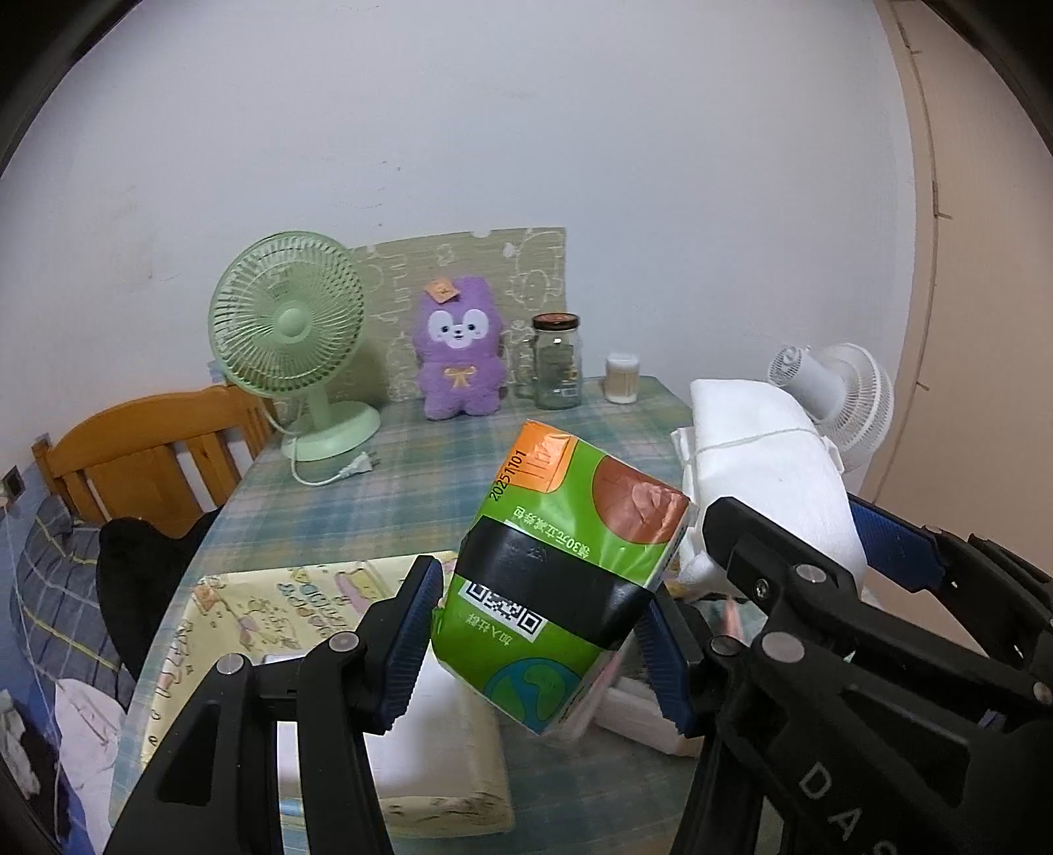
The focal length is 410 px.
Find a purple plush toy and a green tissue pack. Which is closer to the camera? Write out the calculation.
Purple plush toy: at (461, 355), depth ~ 58.0 cm
Green tissue pack: at (560, 579), depth ~ 9.7 cm
Comparison: 9.7 < 58.0
Answer: green tissue pack
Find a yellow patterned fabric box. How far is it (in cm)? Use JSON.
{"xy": [264, 612], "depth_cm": 22.5}
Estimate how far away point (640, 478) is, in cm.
10.3
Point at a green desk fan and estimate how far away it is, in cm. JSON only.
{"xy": [290, 342], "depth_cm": 41.1}
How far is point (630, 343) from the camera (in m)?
0.718
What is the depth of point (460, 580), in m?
0.102
